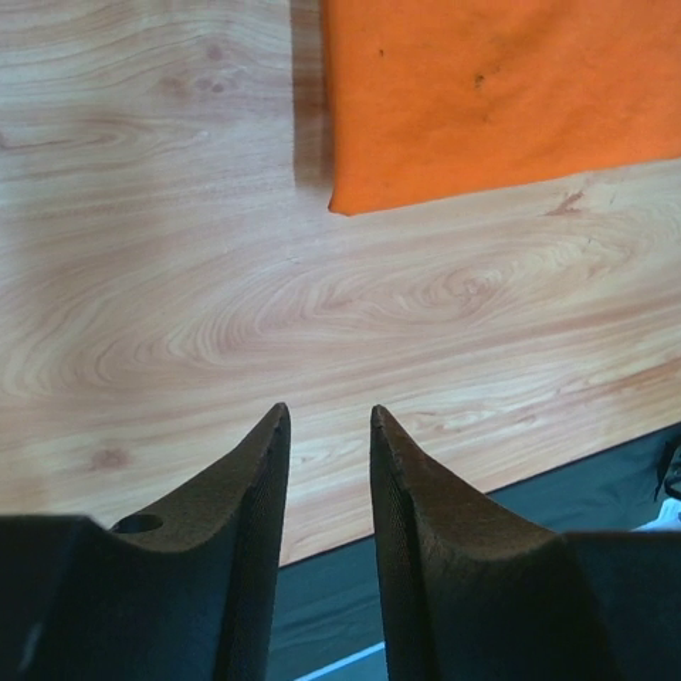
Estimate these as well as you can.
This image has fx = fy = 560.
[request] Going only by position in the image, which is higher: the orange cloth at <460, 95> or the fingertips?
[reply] The orange cloth at <460, 95>
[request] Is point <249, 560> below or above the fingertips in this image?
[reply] Below
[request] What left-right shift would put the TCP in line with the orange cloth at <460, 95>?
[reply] Right by 5.0 centimetres
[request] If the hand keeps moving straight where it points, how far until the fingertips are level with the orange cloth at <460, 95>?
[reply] 13.1 centimetres
